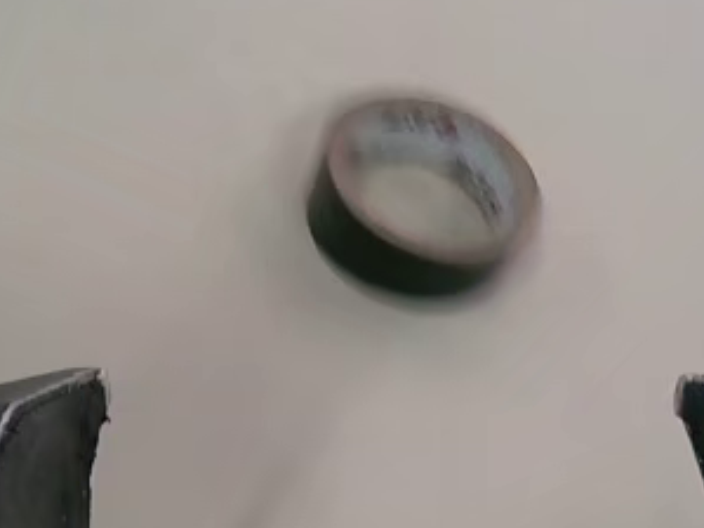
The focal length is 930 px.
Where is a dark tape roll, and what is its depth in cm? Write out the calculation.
Location: (424, 201)
Opposite edges: (321, 168), (530, 231)
Apparent span = sqrt((530 - 321)^2 + (231 - 168)^2) = 218 px
True span ≈ 5.2 cm
Distance from the camera = focal length * true span / apparent span = 930 * 5.2 / 218 = 22.2 cm
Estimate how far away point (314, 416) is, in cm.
18.9
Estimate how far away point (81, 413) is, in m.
0.10
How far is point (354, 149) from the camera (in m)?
0.23
